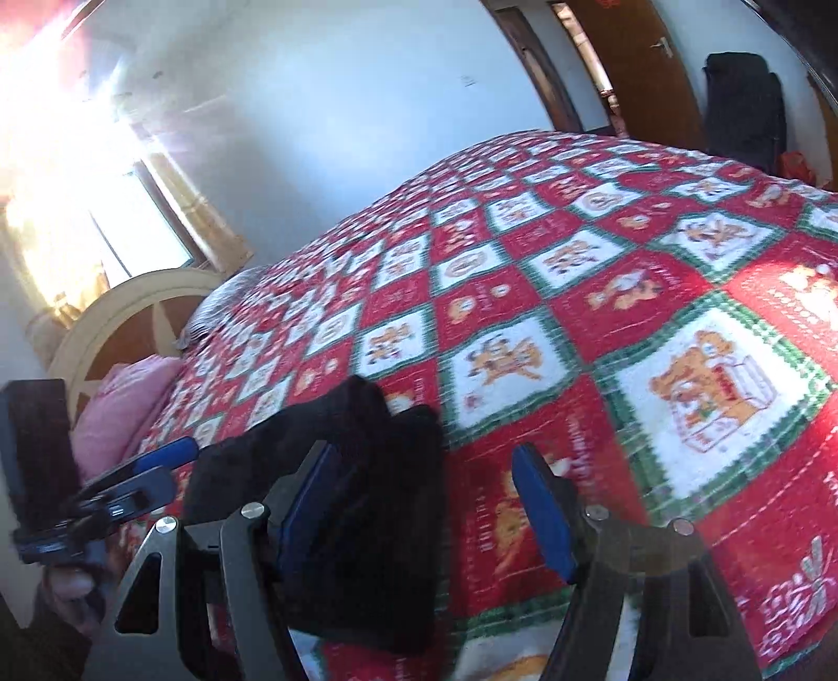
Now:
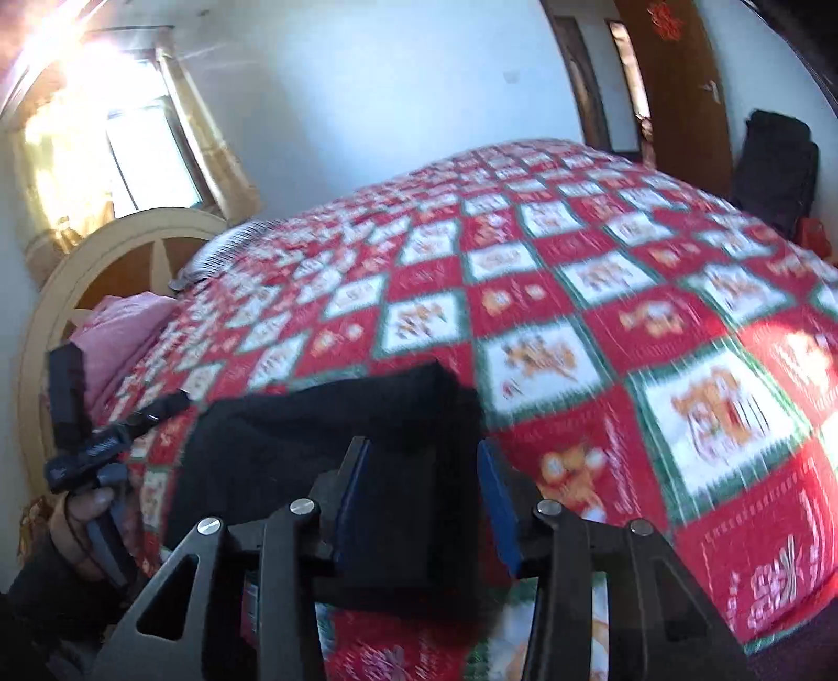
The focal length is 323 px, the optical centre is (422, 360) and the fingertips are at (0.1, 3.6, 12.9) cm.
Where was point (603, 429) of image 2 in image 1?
[570, 431]
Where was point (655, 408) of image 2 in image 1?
[630, 396]
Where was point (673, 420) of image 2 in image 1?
[653, 406]
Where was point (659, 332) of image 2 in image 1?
[630, 304]
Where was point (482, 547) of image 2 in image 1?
[447, 576]
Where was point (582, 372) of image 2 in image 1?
[547, 368]
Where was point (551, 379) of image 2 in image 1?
[514, 382]
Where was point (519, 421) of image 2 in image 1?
[481, 434]
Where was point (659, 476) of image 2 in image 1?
[638, 480]
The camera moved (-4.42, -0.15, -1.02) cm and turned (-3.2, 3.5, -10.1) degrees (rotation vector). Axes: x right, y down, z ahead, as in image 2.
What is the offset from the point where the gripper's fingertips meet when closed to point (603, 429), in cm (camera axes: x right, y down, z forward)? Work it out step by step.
Same point in image 1: (570, 431)
Lens distortion: too large to triangulate
Depth by eye ≈ 15.2 cm
Right of the camera ≈ 9.8 cm
Down from the camera ≈ 3.7 cm
Offset = (right, down, depth) - fingertips = (9.8, 3.7, 15.2) - (0.1, 3.6, 12.9) = (9.7, 0.1, 2.3) cm
Between the fingers? no
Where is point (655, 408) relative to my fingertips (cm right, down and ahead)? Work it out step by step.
Same point in image 1: (630, 396)
Lens distortion: too large to triangulate
Depth by eye ≈ 14.1 cm
Right of the camera ≈ 12.7 cm
Down from the camera ≈ 2.6 cm
Offset = (right, down, depth) - fingertips = (12.7, 2.6, 14.1) - (0.1, 3.6, 12.9) = (12.6, -1.0, 1.2) cm
Between the fingers? no
